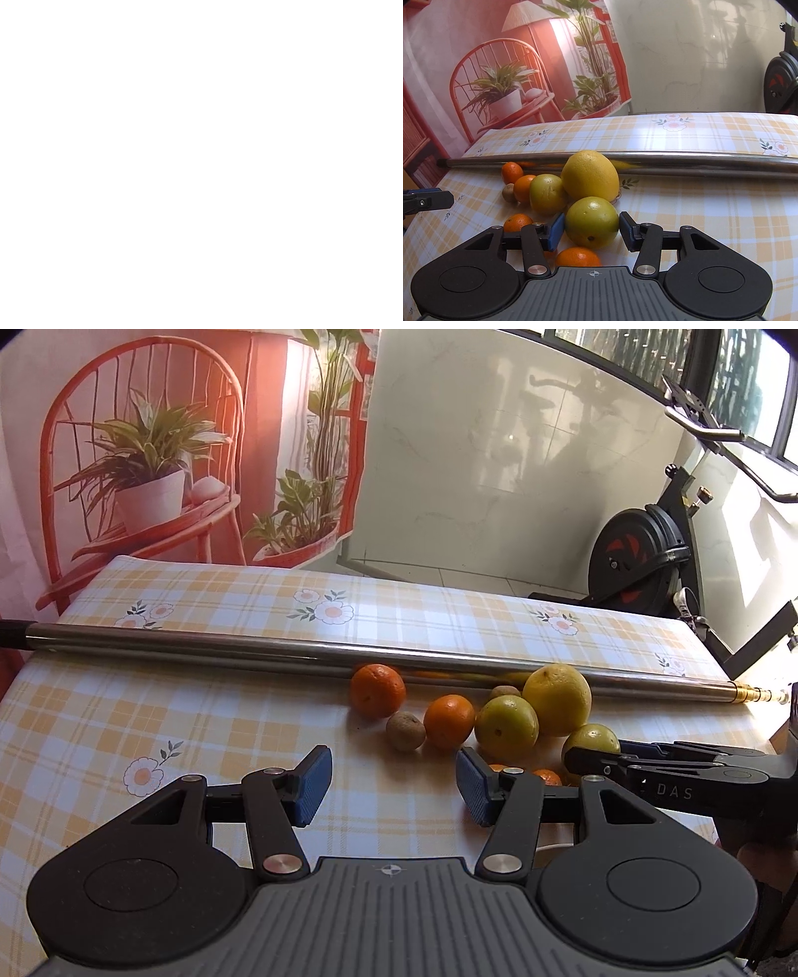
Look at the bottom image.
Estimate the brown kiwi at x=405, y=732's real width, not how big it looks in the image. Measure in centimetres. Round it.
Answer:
3 cm.
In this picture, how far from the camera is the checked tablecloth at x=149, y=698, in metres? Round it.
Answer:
0.25 m.
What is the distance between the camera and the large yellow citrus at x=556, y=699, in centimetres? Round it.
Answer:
25 cm.
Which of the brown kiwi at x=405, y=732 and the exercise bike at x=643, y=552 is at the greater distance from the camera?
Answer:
The exercise bike.
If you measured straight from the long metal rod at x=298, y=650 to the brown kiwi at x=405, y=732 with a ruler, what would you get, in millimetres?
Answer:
101 mm.
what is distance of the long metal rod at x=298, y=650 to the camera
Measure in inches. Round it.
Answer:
11 in.
